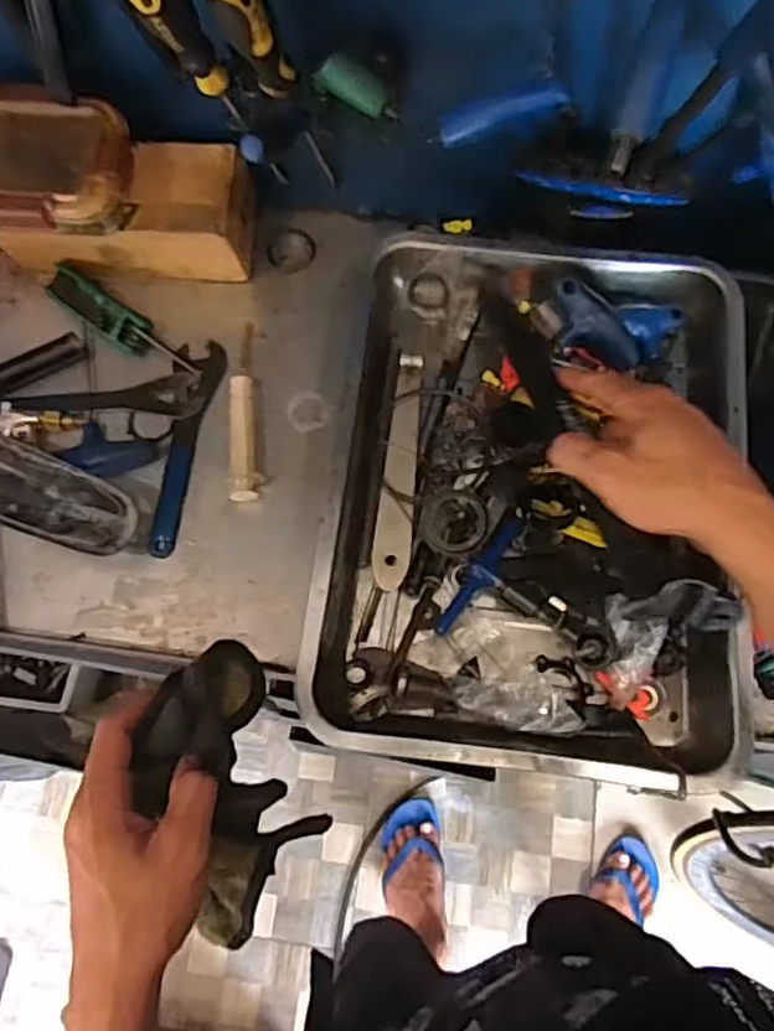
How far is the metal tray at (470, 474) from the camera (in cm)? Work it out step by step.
Edges: (529, 248), (529, 773)
Real size ≈ 38.5 cm
Apparent size = 773 − 248 = 525 px
Focal length ≈ 750 px
Distance = focal length × real size / apparent size = 750 × 38.5 / 525 = 55.0 cm
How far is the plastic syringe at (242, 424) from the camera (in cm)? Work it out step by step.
Edges: (246, 323), (246, 503)
Real size ≈ 15.4 cm
Apparent size = 503 − 323 = 180 px
Distance = focal length × real size / apparent size = 750 × 15.4 / 180 = 64.2 cm
